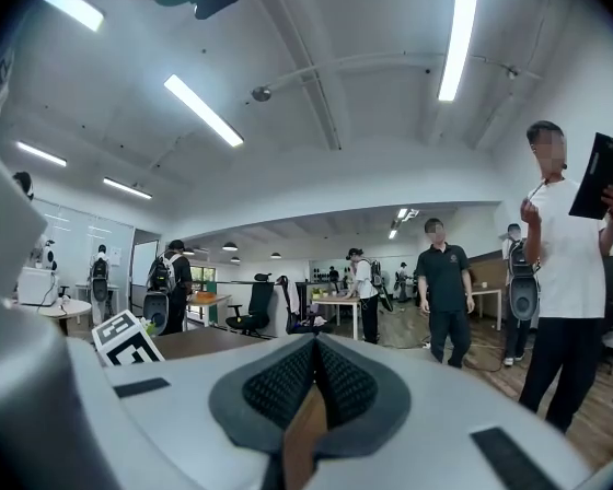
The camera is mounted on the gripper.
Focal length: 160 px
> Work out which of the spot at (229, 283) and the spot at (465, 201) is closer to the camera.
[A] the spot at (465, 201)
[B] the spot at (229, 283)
A
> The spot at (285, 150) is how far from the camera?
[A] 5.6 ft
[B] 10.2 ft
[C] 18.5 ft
B
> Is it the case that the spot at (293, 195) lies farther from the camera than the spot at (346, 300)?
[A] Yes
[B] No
A
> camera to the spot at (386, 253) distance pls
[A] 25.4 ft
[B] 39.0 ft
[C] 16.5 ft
C
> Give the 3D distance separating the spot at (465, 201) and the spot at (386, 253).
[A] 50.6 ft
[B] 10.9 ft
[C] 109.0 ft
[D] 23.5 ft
B
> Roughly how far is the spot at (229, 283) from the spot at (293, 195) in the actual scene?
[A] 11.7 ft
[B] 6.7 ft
B
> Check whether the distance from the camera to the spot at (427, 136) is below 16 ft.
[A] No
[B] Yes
B
